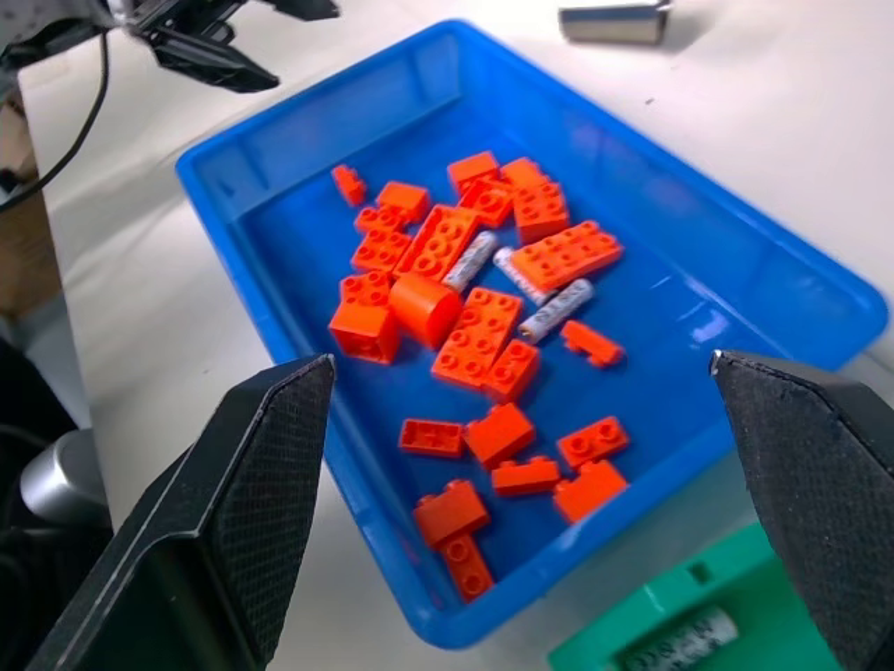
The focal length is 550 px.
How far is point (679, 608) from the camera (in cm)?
17.8
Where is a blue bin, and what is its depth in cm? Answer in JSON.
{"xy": [708, 276], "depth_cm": 29.3}
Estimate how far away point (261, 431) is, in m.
0.070
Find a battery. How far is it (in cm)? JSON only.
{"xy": [579, 292], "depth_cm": 30.6}
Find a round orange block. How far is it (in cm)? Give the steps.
Position in the image: (426, 306)
Opposite edges: (390, 293), (453, 325)
Apparent size = sqrt((453 - 390)^2 + (325 - 293)^2) = 71 px
Physical size ≈ 3.9 cm
Distance from the camera = focal length * physical size / apparent size = 550 * 3.9 / 71 = 30.2 cm
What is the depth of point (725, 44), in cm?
44.9
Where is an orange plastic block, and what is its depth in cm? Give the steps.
Position in the image: (563, 257)
Opposite edges: (523, 274), (612, 238)
Apparent size = sqrt((612 - 523)^2 + (274 - 238)^2) = 96 px
Physical size ≈ 5.7 cm
Distance from the camera = focal length * physical size / apparent size = 550 * 5.7 / 96 = 32.7 cm
